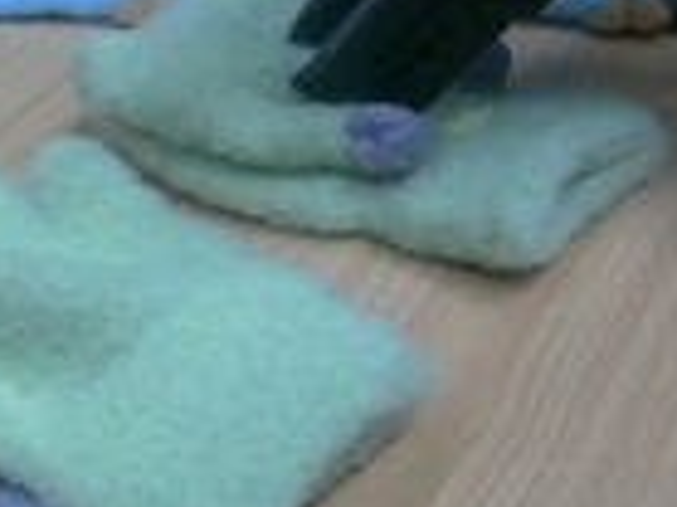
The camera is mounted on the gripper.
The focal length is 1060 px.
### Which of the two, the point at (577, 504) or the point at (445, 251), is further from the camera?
point at (445, 251)

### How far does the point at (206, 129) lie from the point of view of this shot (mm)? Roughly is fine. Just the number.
224

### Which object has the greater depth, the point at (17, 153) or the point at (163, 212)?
point at (17, 153)

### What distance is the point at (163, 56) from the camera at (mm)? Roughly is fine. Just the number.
236

